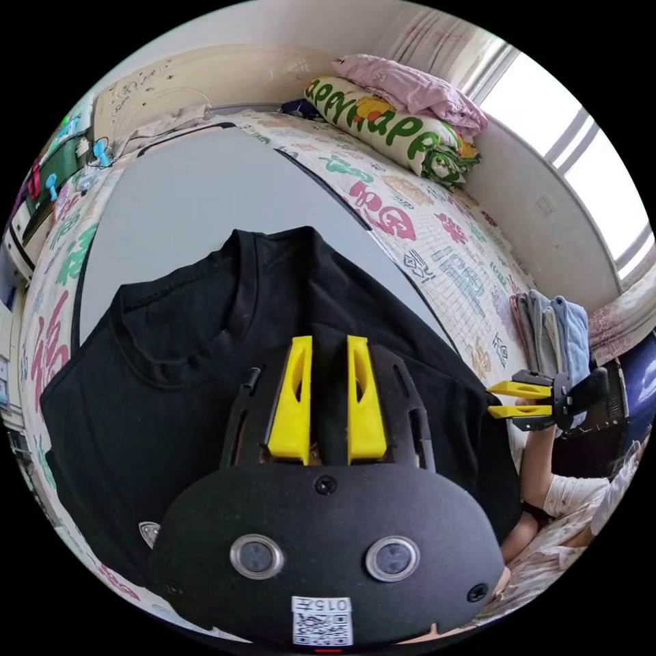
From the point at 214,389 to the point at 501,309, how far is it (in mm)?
641

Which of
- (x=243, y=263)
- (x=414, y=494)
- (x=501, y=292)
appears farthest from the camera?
(x=501, y=292)

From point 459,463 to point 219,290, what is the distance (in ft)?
1.25

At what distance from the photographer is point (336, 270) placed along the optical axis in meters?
0.24

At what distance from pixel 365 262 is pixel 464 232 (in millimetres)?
559

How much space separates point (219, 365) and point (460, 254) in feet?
1.96

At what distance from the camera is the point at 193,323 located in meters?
0.17

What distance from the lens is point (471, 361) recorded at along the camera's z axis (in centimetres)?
28.4

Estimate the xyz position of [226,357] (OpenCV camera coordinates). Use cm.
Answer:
(-10.5, 2.3, 17.2)

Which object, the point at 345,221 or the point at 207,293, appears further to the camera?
the point at 345,221

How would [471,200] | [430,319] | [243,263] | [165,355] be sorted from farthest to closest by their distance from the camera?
[471,200] → [430,319] → [243,263] → [165,355]

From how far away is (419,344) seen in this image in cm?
23.5

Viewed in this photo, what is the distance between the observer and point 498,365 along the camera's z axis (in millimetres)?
312

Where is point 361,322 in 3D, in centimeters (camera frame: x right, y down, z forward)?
(3.6, -1.5, 23.4)

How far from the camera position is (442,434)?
0.671ft

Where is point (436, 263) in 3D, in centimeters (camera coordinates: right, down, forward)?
(22.8, -15.5, 36.4)

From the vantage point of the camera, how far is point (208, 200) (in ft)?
0.81

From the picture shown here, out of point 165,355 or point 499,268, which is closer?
point 165,355

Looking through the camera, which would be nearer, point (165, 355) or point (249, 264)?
point (165, 355)

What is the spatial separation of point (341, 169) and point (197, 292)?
530mm

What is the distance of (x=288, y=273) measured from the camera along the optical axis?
22.2 centimetres

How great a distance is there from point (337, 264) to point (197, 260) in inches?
7.39

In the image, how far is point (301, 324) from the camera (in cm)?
20.4
